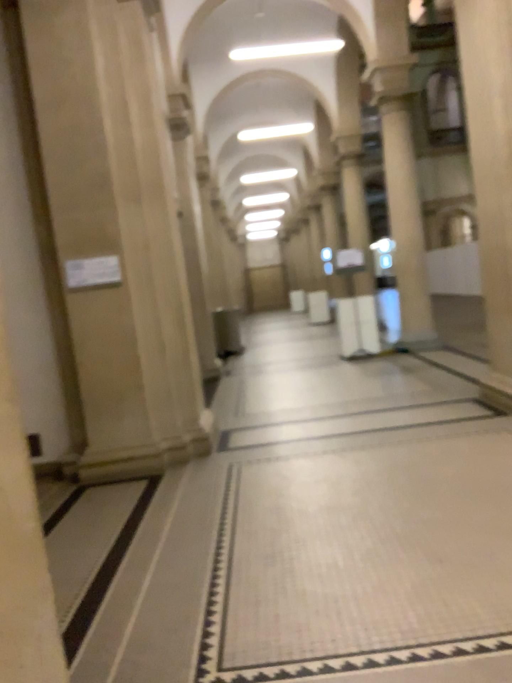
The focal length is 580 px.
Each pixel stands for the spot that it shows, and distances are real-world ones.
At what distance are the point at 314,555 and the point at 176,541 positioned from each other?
86 centimetres

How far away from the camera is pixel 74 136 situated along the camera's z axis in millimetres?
4633

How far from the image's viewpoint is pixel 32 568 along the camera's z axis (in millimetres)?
1494

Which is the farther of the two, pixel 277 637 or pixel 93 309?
pixel 93 309

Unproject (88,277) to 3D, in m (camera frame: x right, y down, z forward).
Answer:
(-1.39, -0.51, 4.75)

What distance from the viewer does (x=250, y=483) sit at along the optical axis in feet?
13.7

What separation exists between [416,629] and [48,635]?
4.64ft

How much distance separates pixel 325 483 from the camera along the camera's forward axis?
3.97 meters

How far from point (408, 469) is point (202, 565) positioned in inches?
66.4

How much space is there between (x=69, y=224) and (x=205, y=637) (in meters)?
3.42

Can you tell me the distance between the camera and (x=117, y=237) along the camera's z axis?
474 centimetres

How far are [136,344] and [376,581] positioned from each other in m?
2.88

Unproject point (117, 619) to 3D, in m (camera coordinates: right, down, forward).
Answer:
(-0.63, 1.26, 2.62)

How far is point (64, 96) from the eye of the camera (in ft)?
15.1

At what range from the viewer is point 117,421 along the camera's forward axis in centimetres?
485

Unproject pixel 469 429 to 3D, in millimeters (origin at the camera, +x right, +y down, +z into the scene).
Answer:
(1737, 736, 4730)

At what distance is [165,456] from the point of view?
4965 millimetres

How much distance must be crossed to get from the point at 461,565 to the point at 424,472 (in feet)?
4.17

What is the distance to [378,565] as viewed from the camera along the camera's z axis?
2756 mm

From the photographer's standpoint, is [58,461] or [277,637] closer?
[277,637]
